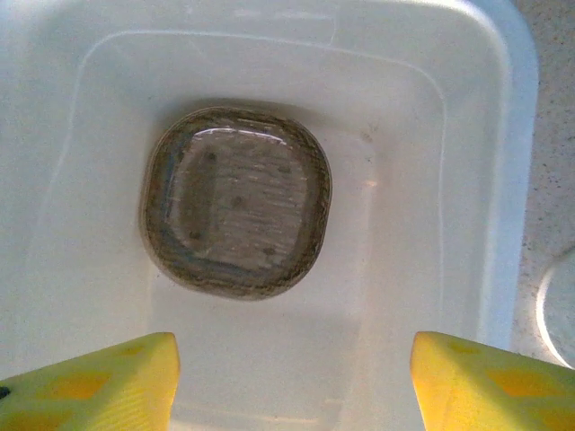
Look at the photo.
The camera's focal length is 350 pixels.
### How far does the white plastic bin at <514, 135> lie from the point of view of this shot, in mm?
153 millimeters

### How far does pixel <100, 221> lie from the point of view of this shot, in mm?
224 millimeters

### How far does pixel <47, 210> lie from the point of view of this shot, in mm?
172 millimeters

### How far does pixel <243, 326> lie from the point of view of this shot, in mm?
313 millimeters

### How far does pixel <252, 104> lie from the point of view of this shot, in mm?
273 millimeters

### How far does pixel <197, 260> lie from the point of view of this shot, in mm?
287 millimeters

